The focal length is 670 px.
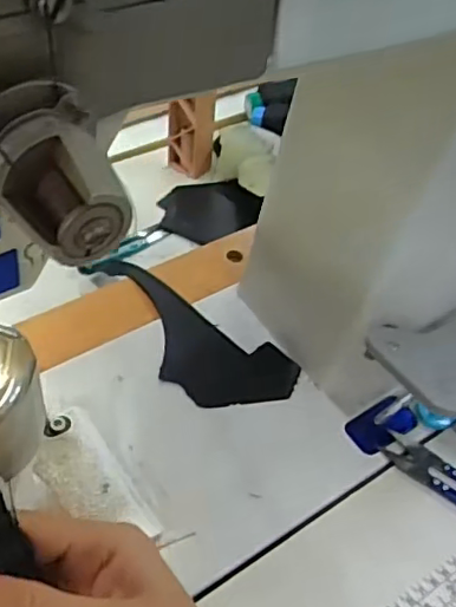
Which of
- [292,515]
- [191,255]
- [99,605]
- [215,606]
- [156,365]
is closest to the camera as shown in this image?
[99,605]

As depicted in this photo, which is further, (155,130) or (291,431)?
(155,130)

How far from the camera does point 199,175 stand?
0.708m

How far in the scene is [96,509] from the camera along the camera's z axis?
39.2cm

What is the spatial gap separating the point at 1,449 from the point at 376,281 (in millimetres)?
236

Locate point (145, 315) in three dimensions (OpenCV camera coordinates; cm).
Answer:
(-6.2, 0.9, 50.5)

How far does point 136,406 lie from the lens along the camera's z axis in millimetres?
456

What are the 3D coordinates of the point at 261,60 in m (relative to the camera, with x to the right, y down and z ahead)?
(0.008, -0.058, 0.164)

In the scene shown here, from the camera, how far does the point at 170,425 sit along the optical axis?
17.63 inches

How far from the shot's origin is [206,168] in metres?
0.707

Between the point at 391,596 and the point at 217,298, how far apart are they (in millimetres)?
245

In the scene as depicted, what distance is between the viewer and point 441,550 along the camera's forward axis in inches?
16.52

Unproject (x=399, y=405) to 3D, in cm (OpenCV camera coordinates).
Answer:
(12.3, 7.4, 48.6)

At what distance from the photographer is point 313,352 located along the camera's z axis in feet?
1.596

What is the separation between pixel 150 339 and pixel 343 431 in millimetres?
153

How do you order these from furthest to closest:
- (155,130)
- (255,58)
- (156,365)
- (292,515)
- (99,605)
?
(155,130), (156,365), (292,515), (99,605), (255,58)

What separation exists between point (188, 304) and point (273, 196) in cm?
12.0

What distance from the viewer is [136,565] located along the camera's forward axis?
23.0cm

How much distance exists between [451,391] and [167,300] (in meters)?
0.225

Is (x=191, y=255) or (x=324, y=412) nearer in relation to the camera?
(x=324, y=412)

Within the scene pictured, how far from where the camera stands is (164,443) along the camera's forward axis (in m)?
0.439

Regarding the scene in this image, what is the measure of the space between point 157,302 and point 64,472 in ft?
0.521

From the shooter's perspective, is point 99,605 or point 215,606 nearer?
point 99,605
